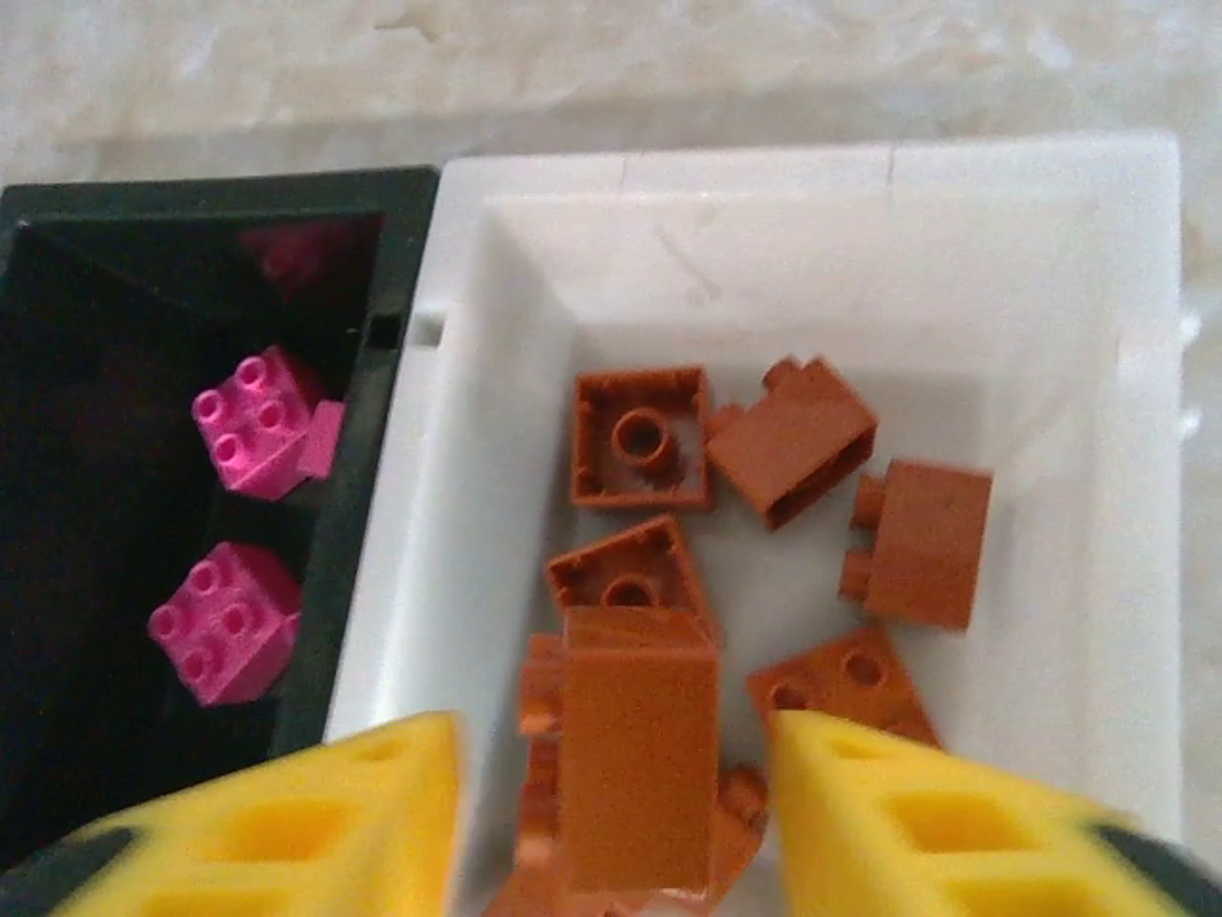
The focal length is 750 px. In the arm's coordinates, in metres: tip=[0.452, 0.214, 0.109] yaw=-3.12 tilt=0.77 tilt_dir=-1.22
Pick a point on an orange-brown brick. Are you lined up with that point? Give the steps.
Orange-brown brick: pixel (640, 742)
Spot straight below the gripper: (616, 750)
Error right in the image ≈ 0.005 m
Error up in the image ≈ 0.001 m
Image right, in the arm's axes = (cos(yaw), sin(yaw)) = (cos(-3.12), sin(-3.12)) = (-1.000, -0.022)
Image up, in the arm's axes = (-sin(yaw), cos(yaw)) = (0.022, -1.000)
Move = error right × image right + error up × image up = 0.005 × (-1.000, -0.022) + 0.001 × (0.022, -1.000) = (-0.005, -0.001) m
New position = tip + move = (0.452, 0.214) + (-0.005, -0.001) = (0.447, 0.213) m
Length of the move = √((-0.005)² + (-0.001)²) = 0.005 m
Lined up (within 0.02 m)? 0.005 < 0.02, so yes
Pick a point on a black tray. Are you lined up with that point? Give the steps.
Black tray: pixel (115, 211)
Spot straight below the gripper: (616, 750)
Error right in the image ≈ -0.120 m
Error up in the image ≈ 0.109 m
Image right, in the arm's axes = (cos(yaw), sin(yaw)) = (cos(-3.12), sin(-3.12)) = (-1.000, -0.022)
Image up, in the arm's axes = (-sin(yaw), cos(yaw)) = (0.022, -1.000)
Move = error right × image right + error up × image up = -0.120 × (-1.000, -0.022) + 0.109 × (0.022, -1.000) = (0.122, -0.106) m
New position = tip + move = (0.452, 0.214) + (0.122, -0.106) = (0.574, 0.108) m
Length of the move = √(0.122² + (-0.106)²) = 0.162 m
Lined up (within 0.02 m)? 0.162 ≥ 0.02, so no
